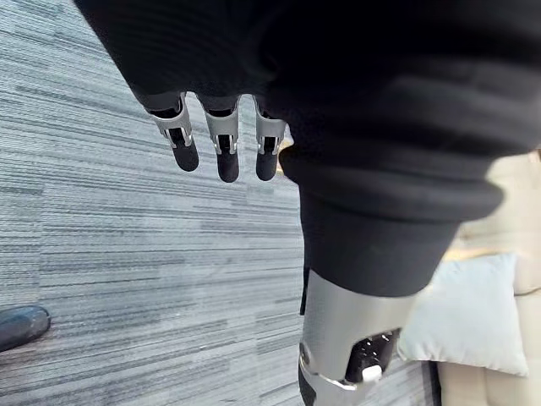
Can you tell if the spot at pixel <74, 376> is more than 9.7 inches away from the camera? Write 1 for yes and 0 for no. 1
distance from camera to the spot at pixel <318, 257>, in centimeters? Approx. 7 centimeters
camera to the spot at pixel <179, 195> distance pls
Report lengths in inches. Approx. 25 inches
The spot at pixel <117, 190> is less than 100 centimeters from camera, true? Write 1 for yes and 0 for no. 1
